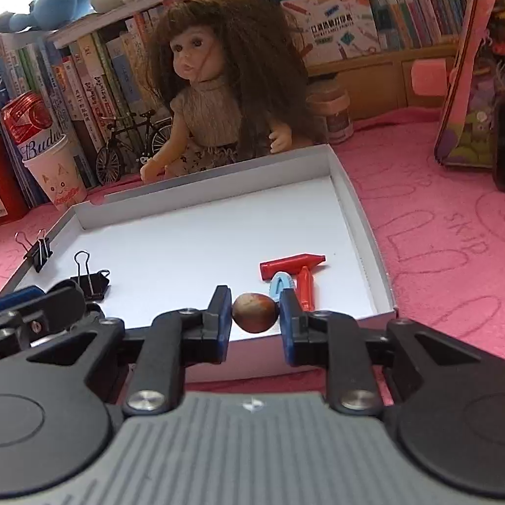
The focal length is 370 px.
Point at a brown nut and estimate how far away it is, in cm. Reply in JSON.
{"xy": [254, 312], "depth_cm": 11.8}
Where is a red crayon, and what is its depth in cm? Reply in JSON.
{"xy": [292, 263], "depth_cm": 24.8}
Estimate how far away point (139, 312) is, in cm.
25.5
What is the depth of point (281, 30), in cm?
37.8
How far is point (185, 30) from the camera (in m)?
0.359
